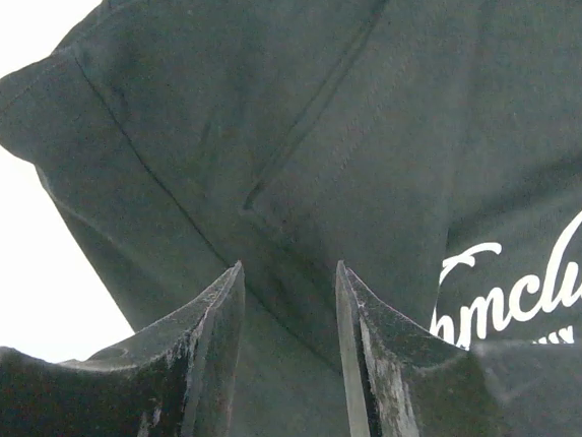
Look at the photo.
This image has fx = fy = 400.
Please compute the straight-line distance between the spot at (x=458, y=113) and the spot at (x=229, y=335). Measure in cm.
~13.4cm
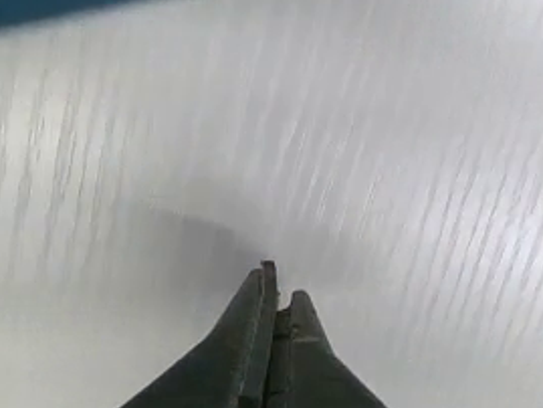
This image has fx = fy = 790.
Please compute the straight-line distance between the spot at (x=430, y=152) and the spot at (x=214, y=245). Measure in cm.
~4.6cm
